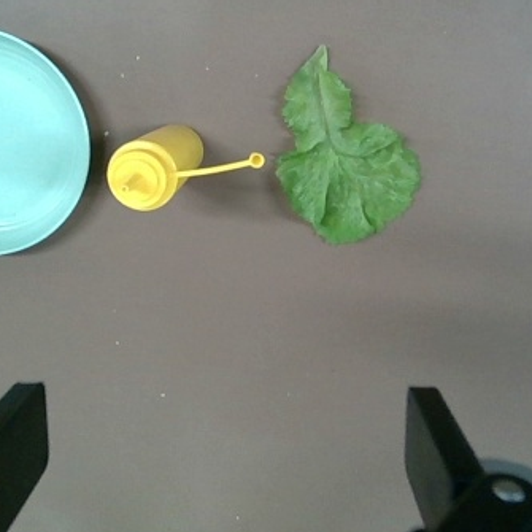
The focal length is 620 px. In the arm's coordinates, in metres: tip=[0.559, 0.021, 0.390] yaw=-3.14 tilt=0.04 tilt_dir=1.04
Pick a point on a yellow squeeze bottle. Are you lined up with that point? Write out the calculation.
Yellow squeeze bottle: at (153, 169)
Where the gripper would land: (265, 178)
Offset right in the picture ≈ -0.068 m
Offset up in the picture ≈ 0.030 m
Picture right, in the arm's axes = (cos(yaw), sin(yaw)) = (cos(-3.14), sin(-3.14)) = (-1.000, -0.002)
Picture up, in the arm's axes = (-sin(yaw), cos(yaw)) = (0.002, -1.000)
Move = offset right * picture right + offset up * picture up = -0.068 * (-1.000, -0.002) + 0.030 * (0.002, -1.000) = (0.068, -0.030) m
New position = tip + move = (0.559, 0.021) + (0.068, -0.030) = (0.627, -0.009) m
Length of the move = sqrt(0.068^2 + (-0.030)^2) = 0.074 m
Lined up (within 0.02 m)? 0.074 >= 0.02, so no
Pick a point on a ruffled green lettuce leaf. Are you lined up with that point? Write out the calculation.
Ruffled green lettuce leaf: at (340, 162)
Where the gripper would land: (265, 178)
Offset right in the picture ≈ 0.066 m
Offset up in the picture ≈ 0.015 m
Picture right, in the arm's axes = (cos(yaw), sin(yaw)) = (cos(-3.14), sin(-3.14)) = (-1.000, -0.002)
Picture up, in the arm's axes = (-sin(yaw), cos(yaw)) = (0.002, -1.000)
Move = offset right * picture right + offset up * picture up = 0.066 * (-1.000, -0.002) + 0.015 * (0.002, -1.000) = (-0.066, -0.015) m
New position = tip + move = (0.559, 0.021) + (-0.066, -0.015) = (0.493, 0.006) m
Length of the move = sqrt((-0.066)^2 + (-0.015)^2) = 0.068 m
Lined up (within 0.02 m)? 0.068 >= 0.02, so no
